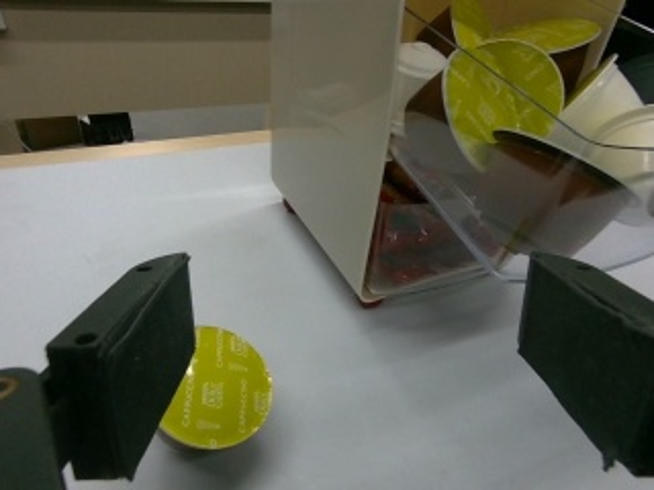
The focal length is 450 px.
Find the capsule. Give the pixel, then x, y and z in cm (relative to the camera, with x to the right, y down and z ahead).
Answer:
[223, 393], at (-4.1, 5.9, 17.6)

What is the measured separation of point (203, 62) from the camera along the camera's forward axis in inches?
60.82

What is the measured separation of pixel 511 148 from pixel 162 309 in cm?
12.1

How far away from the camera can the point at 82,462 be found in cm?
6.8

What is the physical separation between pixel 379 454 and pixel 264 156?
13.03 inches

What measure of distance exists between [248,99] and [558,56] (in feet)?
5.246

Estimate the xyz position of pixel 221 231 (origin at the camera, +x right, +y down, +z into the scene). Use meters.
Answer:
(-0.079, -0.010, 0.331)

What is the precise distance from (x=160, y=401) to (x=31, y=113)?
1.716 m

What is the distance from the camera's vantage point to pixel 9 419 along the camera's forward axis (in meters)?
0.054

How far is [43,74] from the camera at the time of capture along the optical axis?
138.8 centimetres

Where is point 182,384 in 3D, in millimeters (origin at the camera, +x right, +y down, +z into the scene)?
(-56, 54, 170)

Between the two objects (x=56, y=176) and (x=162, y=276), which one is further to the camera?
(x=56, y=176)

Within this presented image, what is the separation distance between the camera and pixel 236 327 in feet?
0.822

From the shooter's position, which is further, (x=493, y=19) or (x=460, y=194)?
(x=493, y=19)

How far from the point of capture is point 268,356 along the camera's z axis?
234mm

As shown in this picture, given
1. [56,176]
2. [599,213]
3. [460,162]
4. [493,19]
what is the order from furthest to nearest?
[56,176] > [493,19] > [460,162] > [599,213]

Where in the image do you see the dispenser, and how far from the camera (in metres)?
(330,131), 0.245 metres

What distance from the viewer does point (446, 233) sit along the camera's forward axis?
24.5 cm

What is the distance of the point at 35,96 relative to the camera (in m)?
1.417
